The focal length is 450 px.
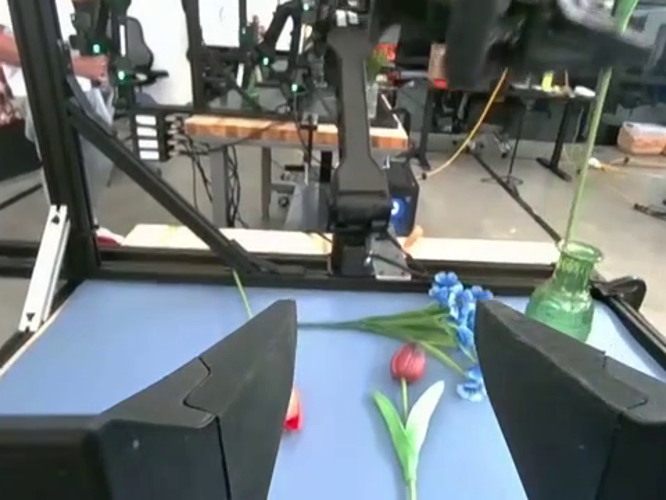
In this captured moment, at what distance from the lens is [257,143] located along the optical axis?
156.7cm

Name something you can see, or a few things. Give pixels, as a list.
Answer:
- thin stem [586,153]

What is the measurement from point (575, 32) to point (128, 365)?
490 mm

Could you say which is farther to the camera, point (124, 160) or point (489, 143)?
point (489, 143)

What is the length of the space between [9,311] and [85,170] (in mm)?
190

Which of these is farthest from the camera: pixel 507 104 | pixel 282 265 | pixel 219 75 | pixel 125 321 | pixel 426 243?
pixel 507 104

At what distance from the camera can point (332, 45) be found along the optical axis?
0.621m

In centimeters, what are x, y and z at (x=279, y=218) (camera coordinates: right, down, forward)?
(-30.4, -18.2, 262.3)

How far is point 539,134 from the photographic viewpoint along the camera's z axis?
448.2 cm

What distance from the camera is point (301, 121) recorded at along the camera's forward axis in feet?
5.155

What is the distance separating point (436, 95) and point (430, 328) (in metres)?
4.135

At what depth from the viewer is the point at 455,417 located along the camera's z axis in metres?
0.431

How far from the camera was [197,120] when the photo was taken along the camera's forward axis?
157.1cm

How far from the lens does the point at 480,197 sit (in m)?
3.512

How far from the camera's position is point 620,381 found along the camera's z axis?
0.065 meters

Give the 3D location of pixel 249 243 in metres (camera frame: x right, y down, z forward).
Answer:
(-0.131, -0.010, 0.717)

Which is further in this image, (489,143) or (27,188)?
(489,143)

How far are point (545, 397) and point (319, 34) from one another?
0.656 meters
